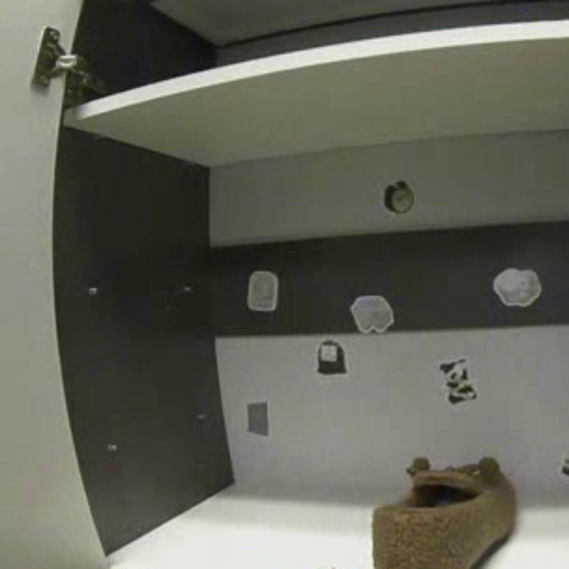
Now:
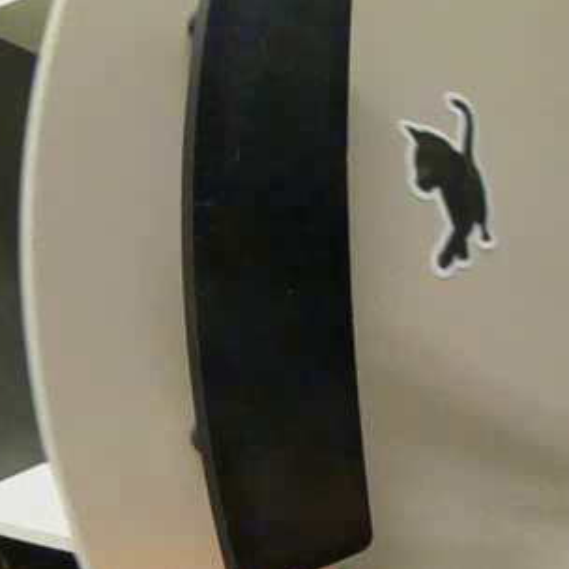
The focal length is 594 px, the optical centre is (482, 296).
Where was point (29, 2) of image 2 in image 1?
[145, 107]
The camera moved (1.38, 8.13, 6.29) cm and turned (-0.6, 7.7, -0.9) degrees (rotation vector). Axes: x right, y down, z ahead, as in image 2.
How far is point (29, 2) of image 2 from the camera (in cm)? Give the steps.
In image 1: (145, 107)
Lens distortion: too large to triangulate
Depth ≈ 32.4 cm
